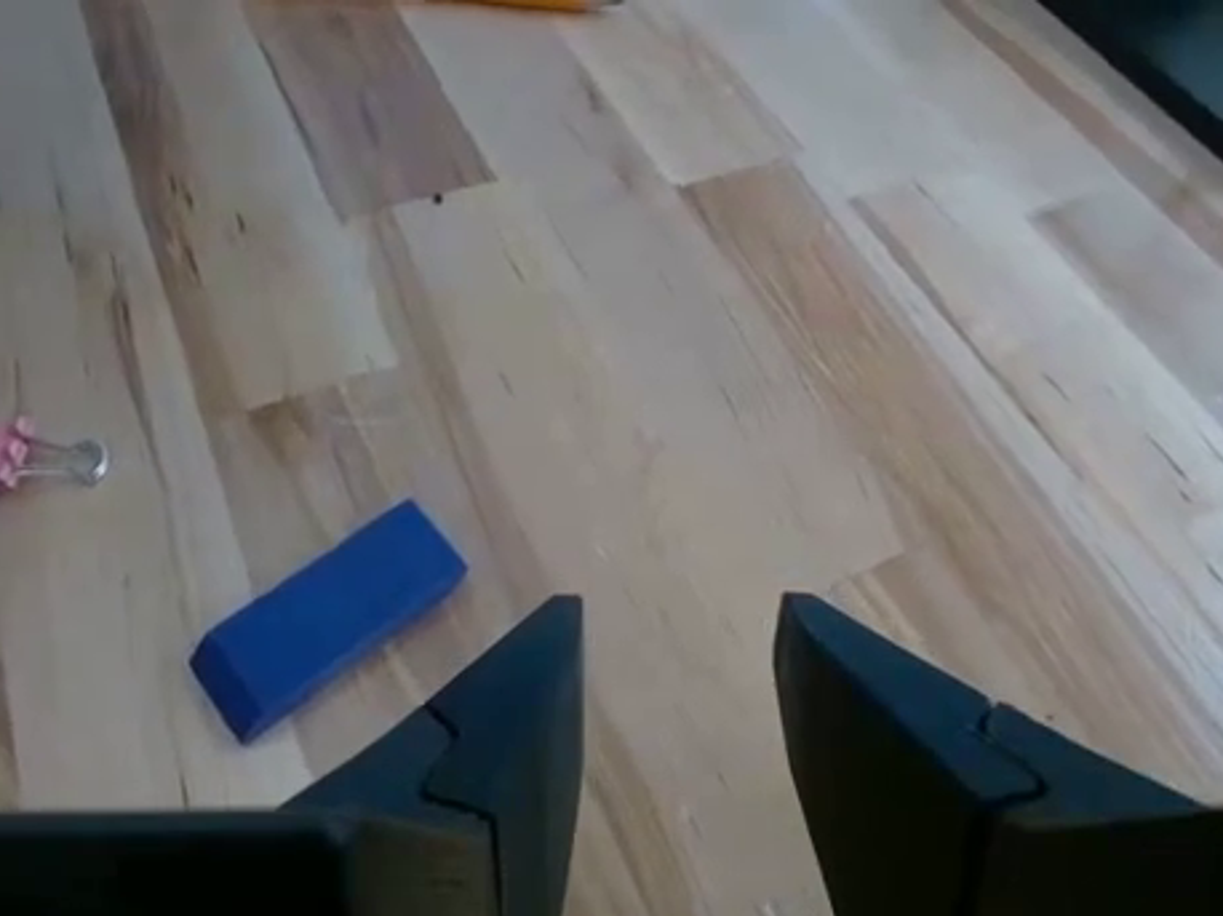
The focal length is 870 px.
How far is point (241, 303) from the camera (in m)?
0.203
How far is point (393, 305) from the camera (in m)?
0.207
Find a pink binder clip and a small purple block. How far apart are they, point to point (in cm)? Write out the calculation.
Pink binder clip: at (30, 455), depth ≈ 17.7 cm
Small purple block: at (329, 620), depth ≈ 15.8 cm
Difference across the image ≈ 7.5 cm
Depth difference = 17.7 − 15.8 = 1.9 cm
Total distance = √(difference across the image² + depth difference²) = √(7.5² + 1.9²) = 7.7 cm
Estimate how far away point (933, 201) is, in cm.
24.5
